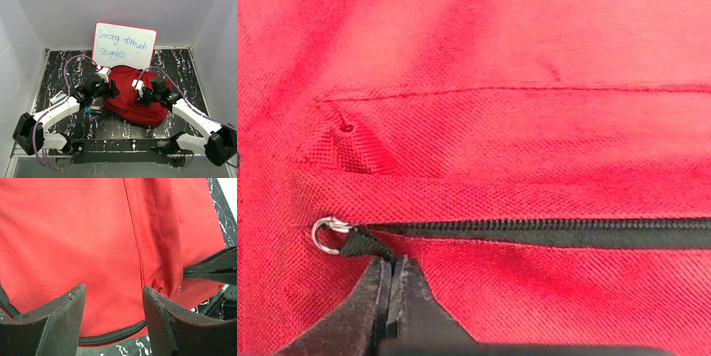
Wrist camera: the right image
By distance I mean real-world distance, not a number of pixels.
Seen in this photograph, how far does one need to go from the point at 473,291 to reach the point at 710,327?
0.075m

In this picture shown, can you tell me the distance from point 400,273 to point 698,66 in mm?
116

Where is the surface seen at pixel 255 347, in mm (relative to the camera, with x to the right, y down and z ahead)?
(-71, 55, 159)

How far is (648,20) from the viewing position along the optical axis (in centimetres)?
17.2

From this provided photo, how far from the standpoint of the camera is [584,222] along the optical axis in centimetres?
15.5

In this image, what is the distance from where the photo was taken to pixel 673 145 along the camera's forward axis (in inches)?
6.64

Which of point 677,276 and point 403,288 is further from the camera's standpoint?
point 677,276

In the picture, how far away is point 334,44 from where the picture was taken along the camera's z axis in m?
0.165

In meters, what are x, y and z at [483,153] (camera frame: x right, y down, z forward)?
(0.002, -0.008, 0.163)

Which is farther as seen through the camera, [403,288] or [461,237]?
[461,237]

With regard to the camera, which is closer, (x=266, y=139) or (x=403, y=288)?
(x=403, y=288)

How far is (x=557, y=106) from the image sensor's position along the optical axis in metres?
0.166

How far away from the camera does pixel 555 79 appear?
167 mm

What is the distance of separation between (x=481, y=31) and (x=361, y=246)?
0.077 m

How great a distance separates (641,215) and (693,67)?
0.169 feet

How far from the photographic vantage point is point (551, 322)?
16.3cm

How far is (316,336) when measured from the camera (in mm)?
84

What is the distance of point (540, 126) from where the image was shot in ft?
0.541

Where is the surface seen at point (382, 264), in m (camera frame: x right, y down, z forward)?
(-0.024, 0.022, 0.131)

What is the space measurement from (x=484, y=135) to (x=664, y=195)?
2.25 inches

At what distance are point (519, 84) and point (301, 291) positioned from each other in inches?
3.66
